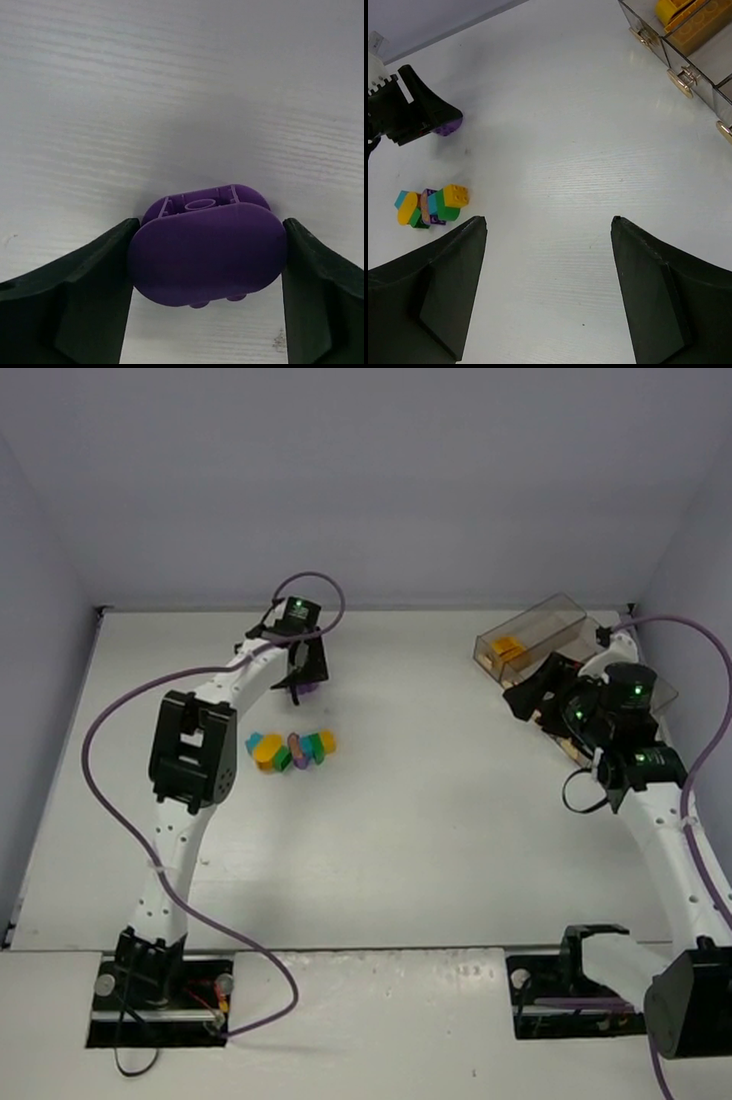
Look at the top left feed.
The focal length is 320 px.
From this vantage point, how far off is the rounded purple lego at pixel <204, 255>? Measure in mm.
119 mm
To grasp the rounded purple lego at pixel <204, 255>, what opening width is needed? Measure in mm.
60 mm
